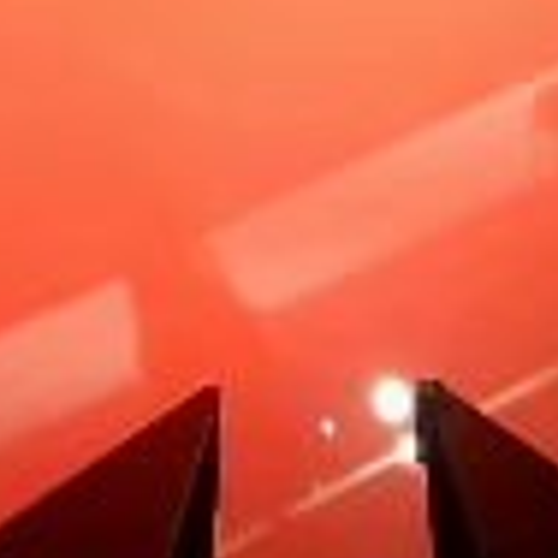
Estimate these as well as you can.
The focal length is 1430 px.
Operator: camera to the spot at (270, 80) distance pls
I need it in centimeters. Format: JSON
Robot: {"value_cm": 30.4}
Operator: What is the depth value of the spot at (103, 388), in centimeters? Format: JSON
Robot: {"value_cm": 32.8}
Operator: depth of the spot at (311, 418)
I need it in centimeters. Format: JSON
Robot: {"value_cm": 34.0}
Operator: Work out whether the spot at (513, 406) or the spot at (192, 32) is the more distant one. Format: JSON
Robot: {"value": "spot at (513, 406)"}
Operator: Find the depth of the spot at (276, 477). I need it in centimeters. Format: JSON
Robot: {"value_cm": 34.5}
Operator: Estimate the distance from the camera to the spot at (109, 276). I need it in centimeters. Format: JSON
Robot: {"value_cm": 31.6}
